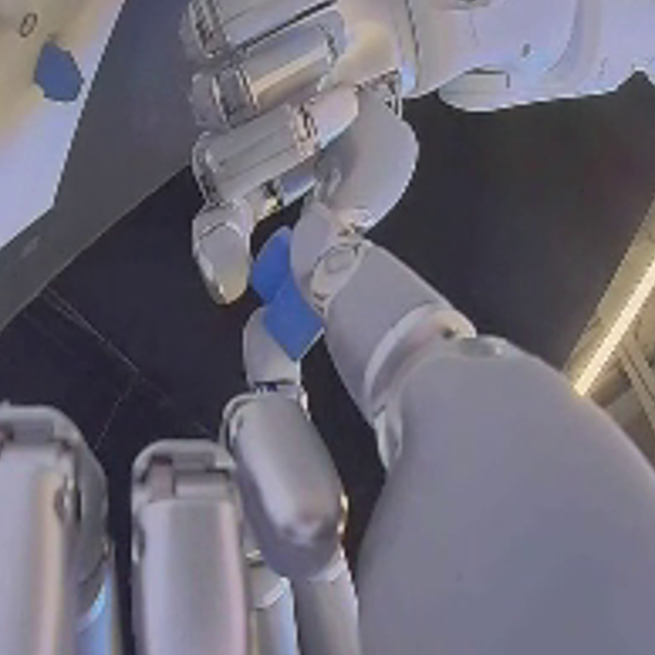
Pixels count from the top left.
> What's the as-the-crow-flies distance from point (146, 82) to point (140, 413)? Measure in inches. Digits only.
23.8
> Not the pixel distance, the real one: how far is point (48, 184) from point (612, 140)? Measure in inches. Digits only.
54.8
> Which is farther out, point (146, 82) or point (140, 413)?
point (140, 413)
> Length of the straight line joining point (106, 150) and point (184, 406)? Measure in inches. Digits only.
23.9
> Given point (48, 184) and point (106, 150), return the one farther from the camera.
point (106, 150)
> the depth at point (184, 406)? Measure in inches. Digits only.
35.9
